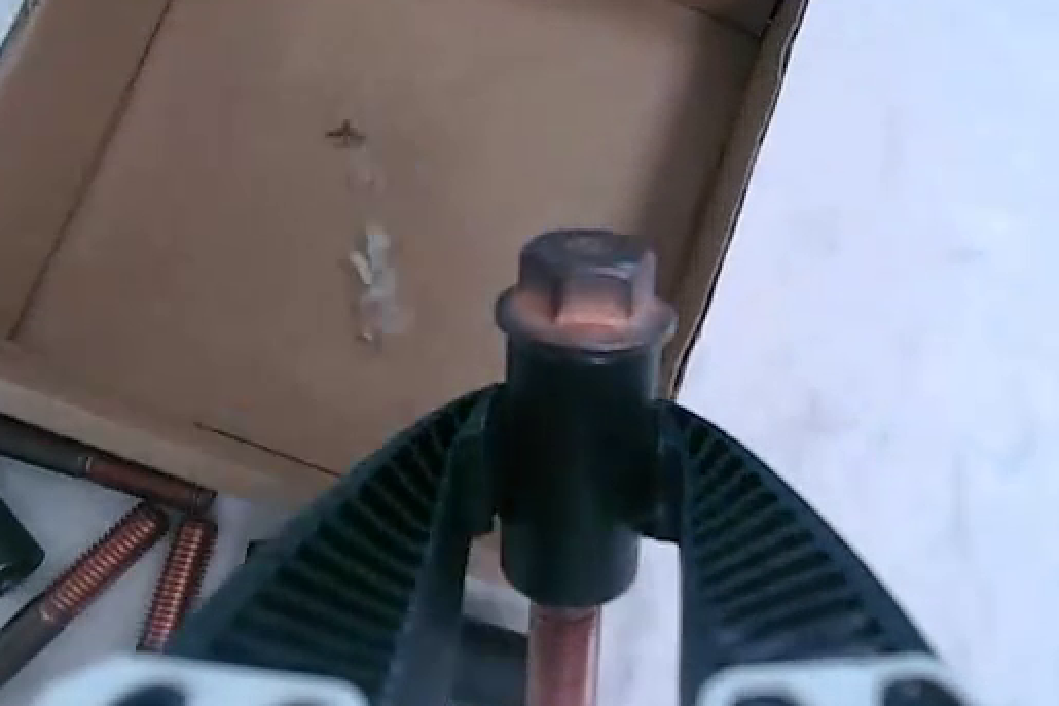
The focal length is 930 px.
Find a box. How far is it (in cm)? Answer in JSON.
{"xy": [545, 15], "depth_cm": 23.6}
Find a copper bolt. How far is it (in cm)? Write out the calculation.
Location: (564, 632)
Endpoints: (528, 681), (595, 685)
Span in pixels = √((595 − 528)² + (685 − 681)²) = 67 px
Physical span ≈ 1.0 cm
Distance from the camera = focal length × physical span ÷ span in pixels = 930 × 1.0 ÷ 67 = 13.9 cm
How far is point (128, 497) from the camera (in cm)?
21.1
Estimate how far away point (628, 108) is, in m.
0.231
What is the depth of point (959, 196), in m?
0.230
